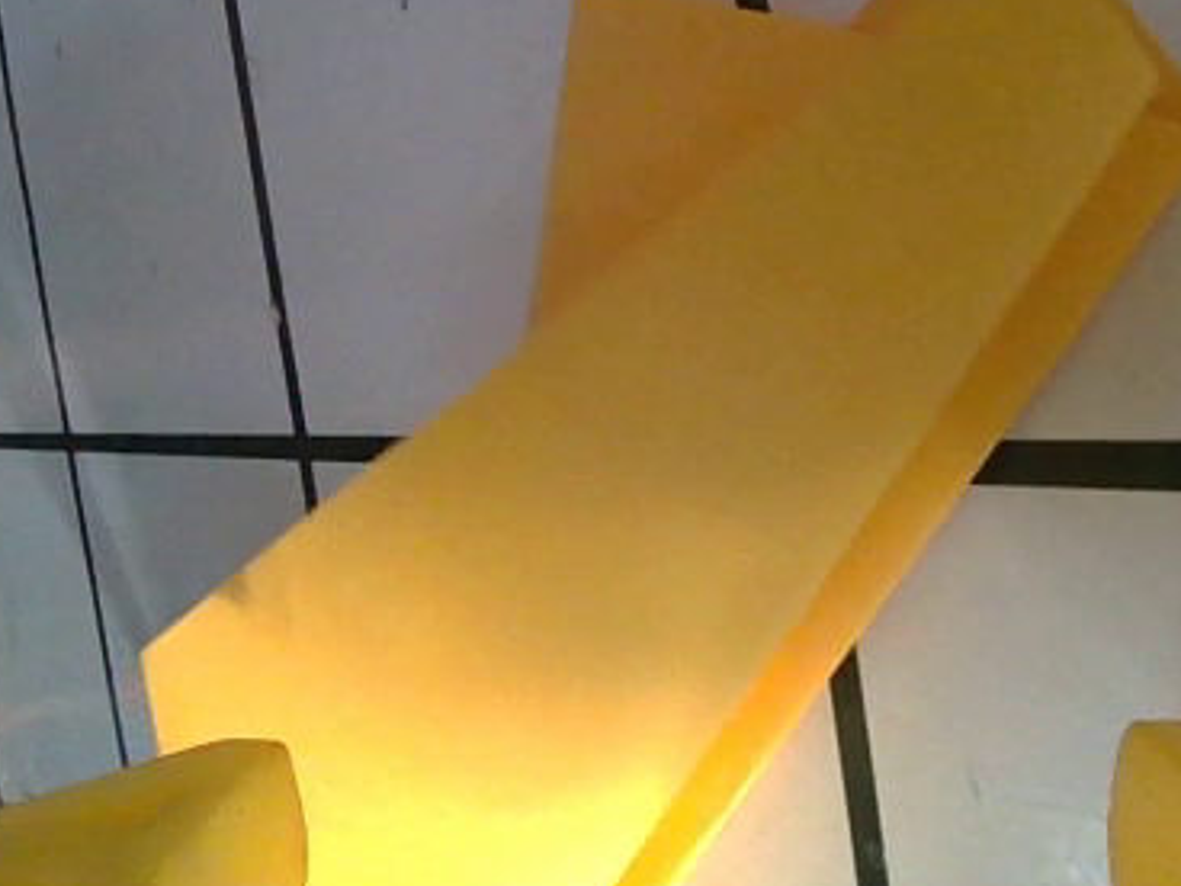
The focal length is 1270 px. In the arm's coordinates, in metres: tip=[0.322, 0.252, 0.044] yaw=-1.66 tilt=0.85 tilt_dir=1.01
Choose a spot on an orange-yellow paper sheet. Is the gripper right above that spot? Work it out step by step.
Orange-yellow paper sheet: pixel (531, 653)
Going straight down, the gripper lands at: (941, 678)
Gap right in the image ~ -0.035 m
Gap up in the image ~ -0.001 m
Image right, in the arm's axes = (cos(yaw), sin(yaw)) = (cos(-1.66), sin(-1.66)) = (-0.089, -0.996)
Image up, in the arm's axes = (-sin(yaw), cos(yaw)) = (0.996, -0.089)
Move = gap right * image right + gap up * image up = -0.035 * (-0.089, -0.996) + (-0.001) * (0.996, -0.089) = (0.002, 0.035) m
Goal = tip + move = (0.322, 0.252) + (0.002, 0.035) = (0.324, 0.287) m
Distance to move = sqrt(0.002**2 + 0.035**2) = 0.035 m
Lined up (within 0.02 m)? 0.035 >= 0.02, so no
